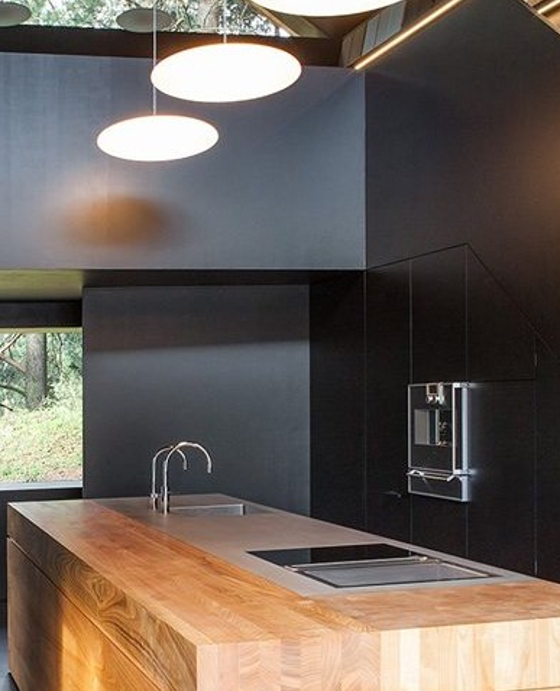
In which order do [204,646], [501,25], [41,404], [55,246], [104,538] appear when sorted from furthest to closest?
[41,404]
[55,246]
[501,25]
[104,538]
[204,646]

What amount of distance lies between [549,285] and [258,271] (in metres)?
1.90

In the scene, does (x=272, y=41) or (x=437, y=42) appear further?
(x=272, y=41)

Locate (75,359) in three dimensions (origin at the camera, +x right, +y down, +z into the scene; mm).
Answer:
(-1457, 99, 7670)

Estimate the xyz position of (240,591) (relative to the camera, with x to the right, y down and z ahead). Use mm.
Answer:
(-95, 596, 2602)

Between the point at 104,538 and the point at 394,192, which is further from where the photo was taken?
the point at 394,192

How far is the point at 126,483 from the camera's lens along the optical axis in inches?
243

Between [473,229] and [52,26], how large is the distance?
279 centimetres

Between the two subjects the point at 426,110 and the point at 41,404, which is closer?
the point at 426,110

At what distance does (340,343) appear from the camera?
6.11m

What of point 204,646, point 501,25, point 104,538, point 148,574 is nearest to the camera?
point 204,646

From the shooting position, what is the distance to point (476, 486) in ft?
15.5

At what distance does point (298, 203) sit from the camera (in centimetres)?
577

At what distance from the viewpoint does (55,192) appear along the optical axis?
17.8 feet

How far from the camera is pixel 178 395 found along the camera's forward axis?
6276mm

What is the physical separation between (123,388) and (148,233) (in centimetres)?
106

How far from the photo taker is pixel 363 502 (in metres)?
5.80

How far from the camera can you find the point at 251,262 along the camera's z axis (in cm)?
569

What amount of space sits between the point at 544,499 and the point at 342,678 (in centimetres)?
227

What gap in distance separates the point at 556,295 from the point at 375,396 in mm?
1629

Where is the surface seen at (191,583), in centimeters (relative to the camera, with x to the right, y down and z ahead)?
(-22, 61, 274)

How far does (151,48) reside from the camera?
6.18 meters

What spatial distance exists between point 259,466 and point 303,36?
251cm
